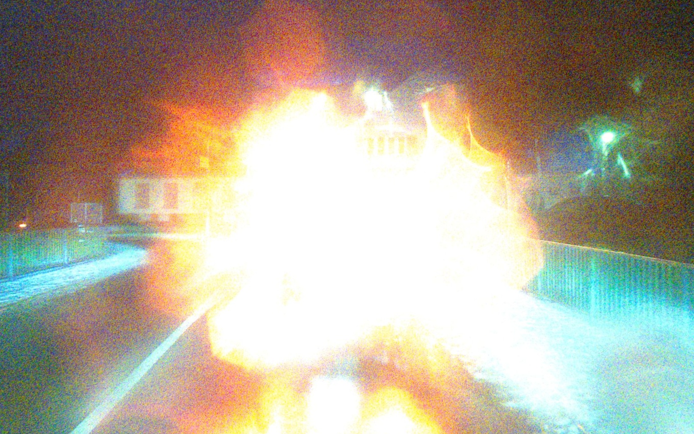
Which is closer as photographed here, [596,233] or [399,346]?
[399,346]

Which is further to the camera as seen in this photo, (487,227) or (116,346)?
(487,227)

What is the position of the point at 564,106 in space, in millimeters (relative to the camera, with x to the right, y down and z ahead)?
(5783, -2810, 19409)

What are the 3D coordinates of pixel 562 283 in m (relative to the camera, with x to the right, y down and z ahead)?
(3.15, 0.92, 10.65)

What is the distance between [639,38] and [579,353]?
31.7ft

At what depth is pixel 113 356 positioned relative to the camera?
7474 mm

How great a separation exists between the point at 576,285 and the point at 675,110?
5896 mm

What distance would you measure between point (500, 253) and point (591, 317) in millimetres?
5255

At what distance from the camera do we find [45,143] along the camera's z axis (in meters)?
67.8

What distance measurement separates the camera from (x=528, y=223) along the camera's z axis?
20.2 metres

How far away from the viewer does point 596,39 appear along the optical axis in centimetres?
1494

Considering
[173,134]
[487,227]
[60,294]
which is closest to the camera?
[60,294]

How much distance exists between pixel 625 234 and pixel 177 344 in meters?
9.75

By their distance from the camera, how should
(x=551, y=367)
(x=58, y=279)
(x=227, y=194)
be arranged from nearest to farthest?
(x=551, y=367) → (x=58, y=279) → (x=227, y=194)

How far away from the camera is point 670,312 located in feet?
23.9

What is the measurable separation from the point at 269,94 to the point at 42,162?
26186 millimetres

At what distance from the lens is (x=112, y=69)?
78.3 metres

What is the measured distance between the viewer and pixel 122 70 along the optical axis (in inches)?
3068

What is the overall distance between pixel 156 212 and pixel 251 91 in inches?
446

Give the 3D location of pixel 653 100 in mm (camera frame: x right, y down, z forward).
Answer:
(5915, -2146, 14161)

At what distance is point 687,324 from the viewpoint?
6.99 m

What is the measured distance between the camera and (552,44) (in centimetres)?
1439

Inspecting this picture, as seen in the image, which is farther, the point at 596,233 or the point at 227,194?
the point at 227,194
